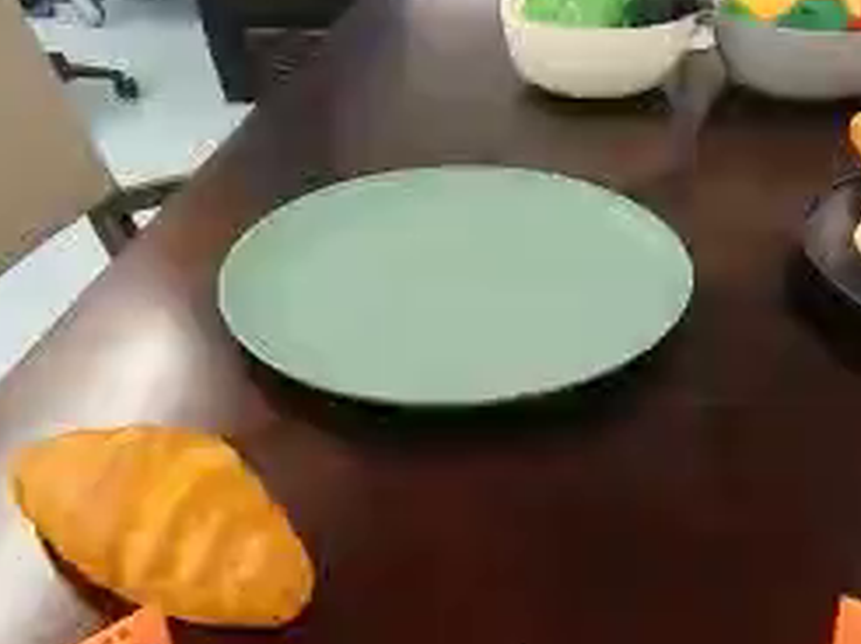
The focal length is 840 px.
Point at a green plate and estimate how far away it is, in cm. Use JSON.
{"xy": [425, 288], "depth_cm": 46.3}
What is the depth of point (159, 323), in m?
0.451
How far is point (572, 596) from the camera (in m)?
0.309
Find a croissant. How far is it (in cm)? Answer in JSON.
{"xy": [155, 509], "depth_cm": 28.8}
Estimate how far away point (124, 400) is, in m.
0.401
